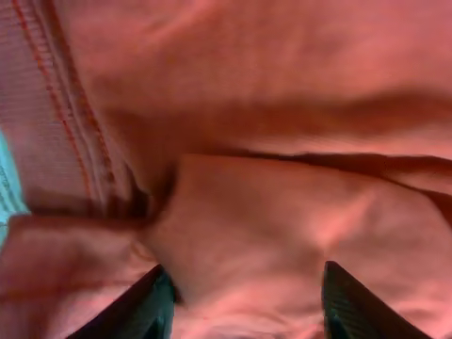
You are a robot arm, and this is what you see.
Quick one: fingertip distance to the shirt at (324,140), in centimetres?
5
